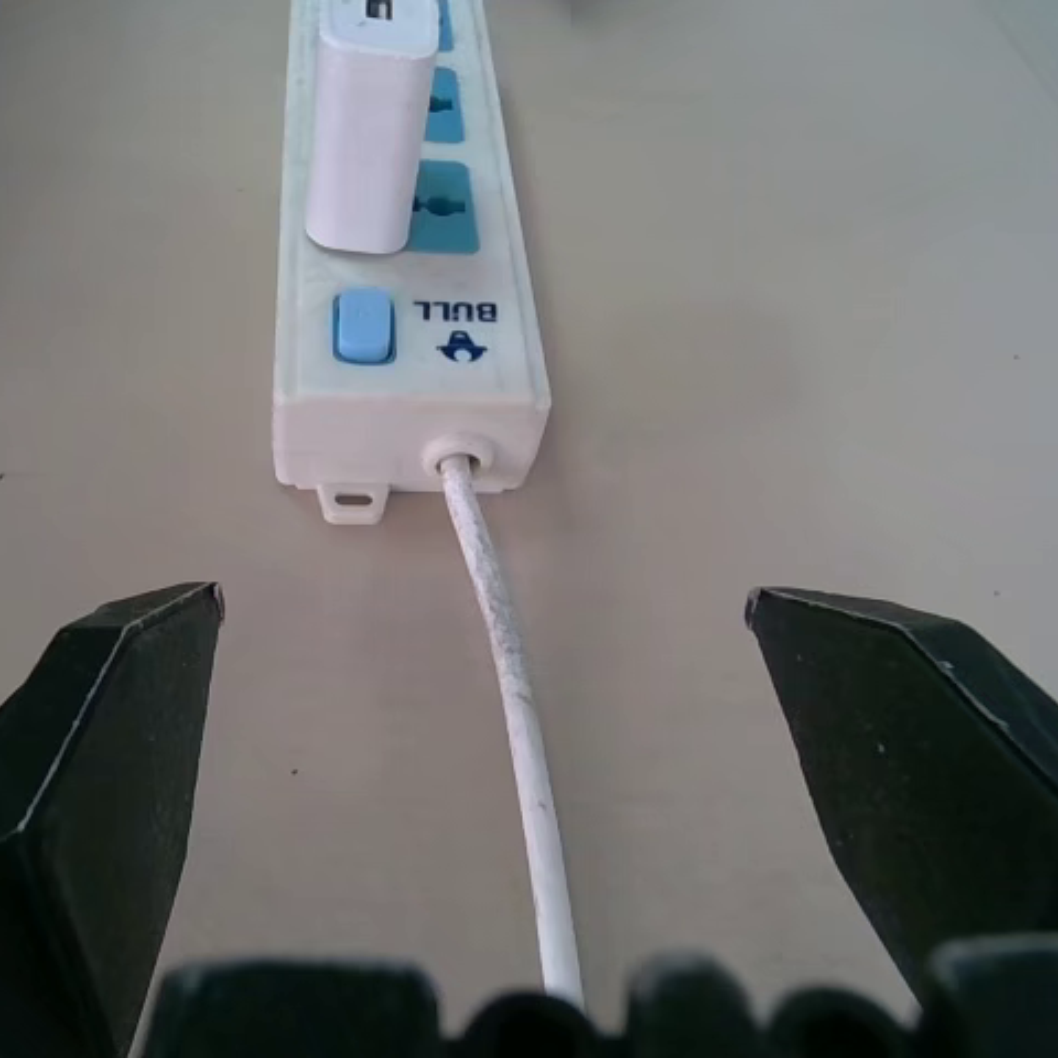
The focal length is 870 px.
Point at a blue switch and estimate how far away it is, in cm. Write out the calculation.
Position in the image: (364, 314)
Endpoints: (333, 326), (393, 326)
Size in the image = 393 - 333 = 60 px
True size ~ 1.3 cm
Distance from the camera = focal length * true size / size in the image = 870 * 1.3 / 60 = 18.9 cm
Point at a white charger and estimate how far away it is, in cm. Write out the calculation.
Position in the image: (378, 45)
Endpoints: (314, 120), (422, 128)
Size in the image = sqrt((422 - 314)**2 + (128 - 120)**2) = 108 px
True size ~ 2.2 cm
Distance from the camera = focal length * true size / size in the image = 870 * 2.2 / 108 = 17.7 cm
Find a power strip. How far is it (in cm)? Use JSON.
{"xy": [408, 373], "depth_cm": 18.7}
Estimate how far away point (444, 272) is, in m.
0.20
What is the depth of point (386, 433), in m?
0.19
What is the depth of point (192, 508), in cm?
20.7
